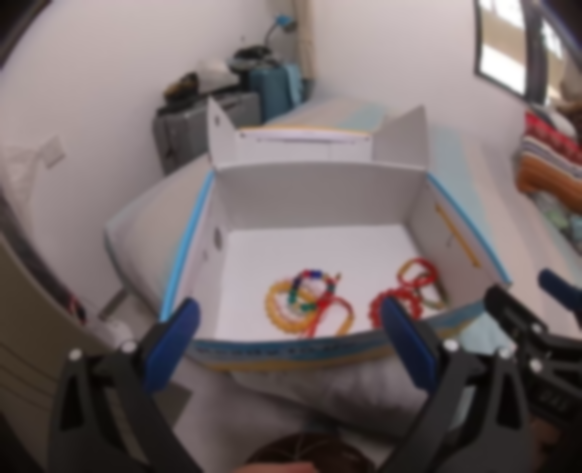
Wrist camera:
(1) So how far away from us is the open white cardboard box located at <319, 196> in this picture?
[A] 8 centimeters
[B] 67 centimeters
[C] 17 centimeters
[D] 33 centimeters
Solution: D
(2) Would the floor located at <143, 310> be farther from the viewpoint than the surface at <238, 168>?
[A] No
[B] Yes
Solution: B
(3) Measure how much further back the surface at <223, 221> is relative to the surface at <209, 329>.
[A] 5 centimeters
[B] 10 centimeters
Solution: B
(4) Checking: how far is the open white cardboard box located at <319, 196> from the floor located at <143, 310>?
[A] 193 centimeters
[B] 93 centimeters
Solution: B
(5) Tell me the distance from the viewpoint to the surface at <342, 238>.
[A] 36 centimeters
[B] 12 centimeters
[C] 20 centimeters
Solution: A
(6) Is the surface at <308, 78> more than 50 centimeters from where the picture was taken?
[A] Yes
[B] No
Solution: A
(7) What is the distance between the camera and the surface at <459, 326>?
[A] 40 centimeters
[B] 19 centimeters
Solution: B
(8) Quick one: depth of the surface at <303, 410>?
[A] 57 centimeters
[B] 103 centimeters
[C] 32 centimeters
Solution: A
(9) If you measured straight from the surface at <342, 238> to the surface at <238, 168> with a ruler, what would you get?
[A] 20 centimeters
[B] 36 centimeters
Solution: A
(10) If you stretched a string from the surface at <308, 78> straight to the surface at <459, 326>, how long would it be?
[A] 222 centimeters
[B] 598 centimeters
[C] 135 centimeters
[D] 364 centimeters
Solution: C
